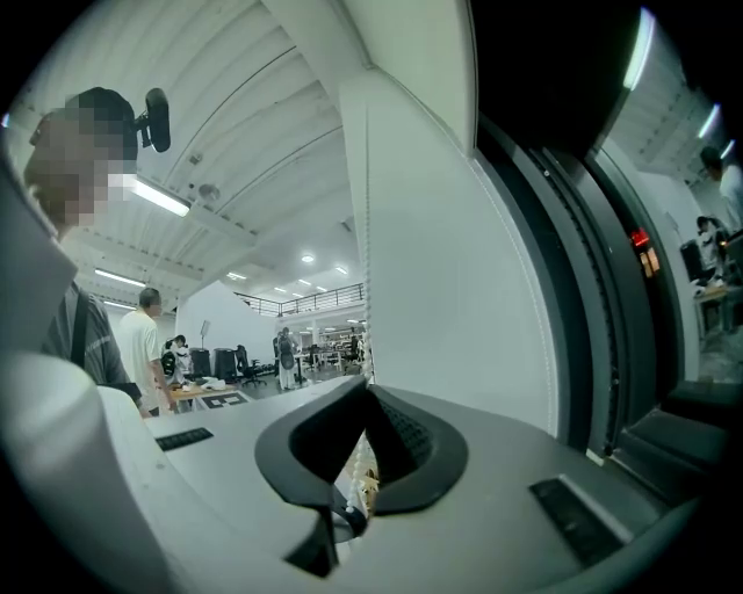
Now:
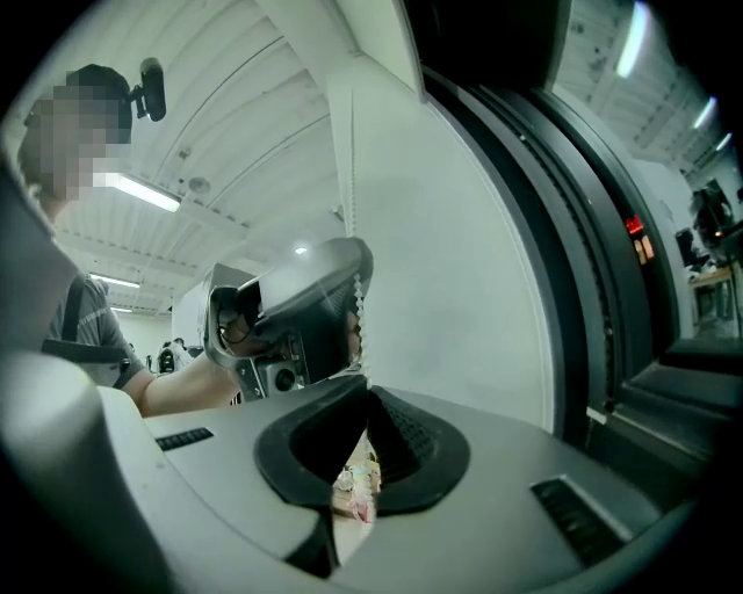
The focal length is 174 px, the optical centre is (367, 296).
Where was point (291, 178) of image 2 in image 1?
[302, 188]
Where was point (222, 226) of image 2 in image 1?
[231, 233]
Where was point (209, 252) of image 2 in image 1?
[217, 257]
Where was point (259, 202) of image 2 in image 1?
[269, 210]
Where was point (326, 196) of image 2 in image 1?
[336, 208]
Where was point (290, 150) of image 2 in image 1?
[302, 160]
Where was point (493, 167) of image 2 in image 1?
[516, 203]
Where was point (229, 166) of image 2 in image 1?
[240, 174]
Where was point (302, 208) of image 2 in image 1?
[311, 218]
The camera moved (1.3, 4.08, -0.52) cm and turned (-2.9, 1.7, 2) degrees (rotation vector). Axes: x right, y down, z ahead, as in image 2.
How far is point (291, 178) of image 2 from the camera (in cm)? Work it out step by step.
In image 1: (302, 188)
Lens distortion: too large to triangulate
Depth by eye ≈ 146.4 cm
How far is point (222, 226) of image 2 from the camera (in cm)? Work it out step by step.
In image 1: (231, 233)
Lens distortion: too large to triangulate
Depth by eye ≈ 169.3 cm
